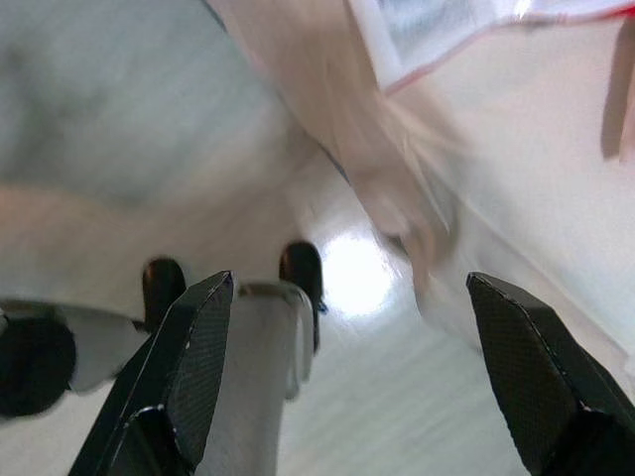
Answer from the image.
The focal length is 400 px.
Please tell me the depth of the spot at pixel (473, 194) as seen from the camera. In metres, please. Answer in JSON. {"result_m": 0.211}
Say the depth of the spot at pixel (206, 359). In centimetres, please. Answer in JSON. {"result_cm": 8.7}
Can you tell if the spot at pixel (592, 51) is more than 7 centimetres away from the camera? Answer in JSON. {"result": true}
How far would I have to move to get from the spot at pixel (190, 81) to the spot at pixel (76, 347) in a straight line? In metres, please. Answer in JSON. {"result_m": 0.437}
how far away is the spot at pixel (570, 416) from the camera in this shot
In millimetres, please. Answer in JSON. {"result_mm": 67}
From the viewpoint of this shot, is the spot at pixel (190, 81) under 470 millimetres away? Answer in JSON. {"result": false}
